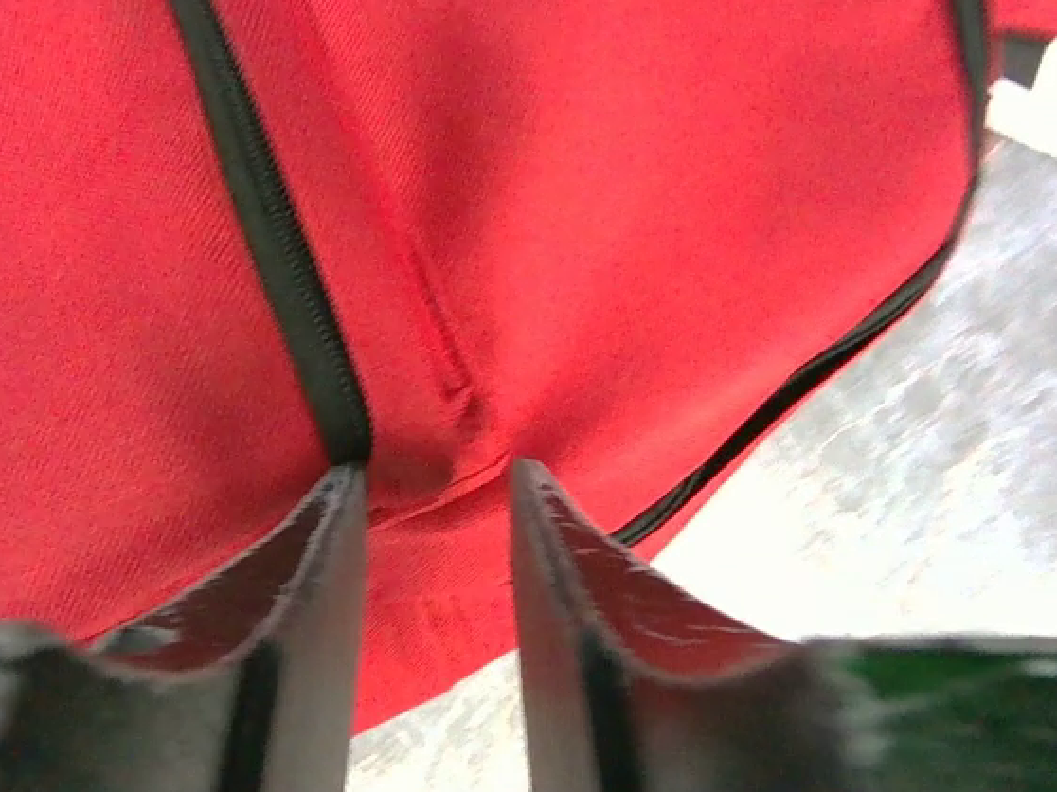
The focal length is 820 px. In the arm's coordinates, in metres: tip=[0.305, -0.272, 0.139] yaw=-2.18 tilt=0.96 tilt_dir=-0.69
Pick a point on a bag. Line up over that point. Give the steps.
Bag: pixel (468, 196)
Spot straight below the gripper: (426, 473)
Gap right in the image ≈ 0.008 m
Gap up in the image ≈ 0.060 m
Image right, in the arm's axes = (cos(yaw), sin(yaw)) = (cos(-2.18), sin(-2.18)) = (-0.572, -0.820)
Image up, in the arm's axes = (-sin(yaw), cos(yaw)) = (0.820, -0.572)
Move = gap right × image right + gap up × image up = 0.008 × (-0.572, -0.820) + 0.060 × (0.820, -0.572) = (0.045, -0.041) m
Target = tip + move = (0.305, -0.272) + (0.045, -0.041) = (0.350, -0.313) m
Distance to move = √(0.045² + (-0.041)²) = 0.061 m
Lined up to begin with (within 0.02 m)? 0.061 ≥ 0.02, so no
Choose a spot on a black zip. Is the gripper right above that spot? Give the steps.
Black zip: pixel (268, 215)
Spot straight below the gripper: (426, 473)
Gap right in the image ≈ -0.032 m
Gap up in the image ≈ 0.052 m
Image right, in the arm's axes = (cos(yaw), sin(yaw)) = (cos(-2.18), sin(-2.18)) = (-0.572, -0.820)
Image up, in the arm's axes = (-sin(yaw), cos(yaw)) = (0.820, -0.572)
Move = gap right × image right + gap up × image up = -0.032 × (-0.572, -0.820) + 0.052 × (0.820, -0.572) = (0.061, -0.004) m
Target = tip + move = (0.305, -0.272) + (0.061, -0.004) = (0.366, -0.276) m
Distance to move = √(0.061² + (-0.004)²) = 0.061 m
Lined up (within 0.02 m)? 0.061 ≥ 0.02, so no
